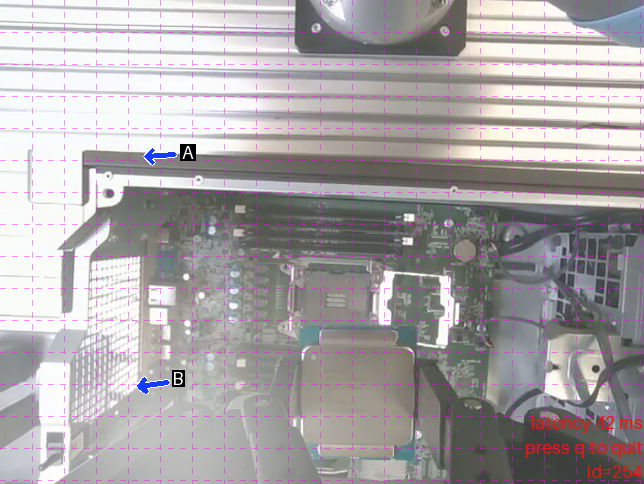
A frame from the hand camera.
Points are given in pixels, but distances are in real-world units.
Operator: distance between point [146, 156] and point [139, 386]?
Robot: Looks like 21.5cm.
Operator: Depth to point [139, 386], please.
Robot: Approximately 34.2cm.
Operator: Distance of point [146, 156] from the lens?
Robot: Looks like 22.3cm.
